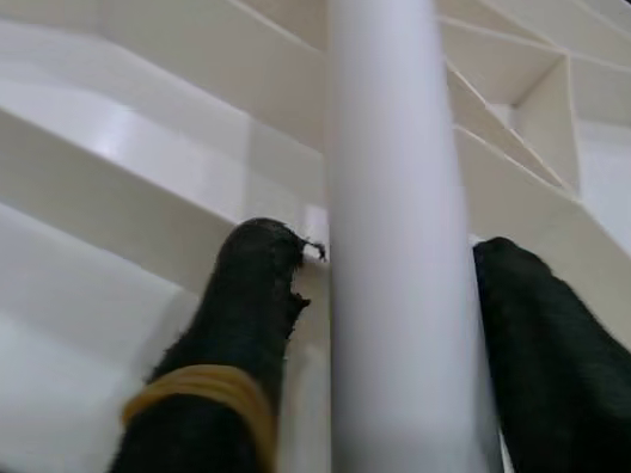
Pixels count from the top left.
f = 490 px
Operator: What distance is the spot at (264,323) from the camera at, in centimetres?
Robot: 7 centimetres.
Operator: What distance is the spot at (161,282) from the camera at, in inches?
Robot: 5 inches.
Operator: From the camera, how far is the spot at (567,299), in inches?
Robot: 3 inches.
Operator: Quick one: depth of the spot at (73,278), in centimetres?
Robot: 11 centimetres.
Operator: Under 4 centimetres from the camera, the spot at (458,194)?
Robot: No.
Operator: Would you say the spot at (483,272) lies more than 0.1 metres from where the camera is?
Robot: No.
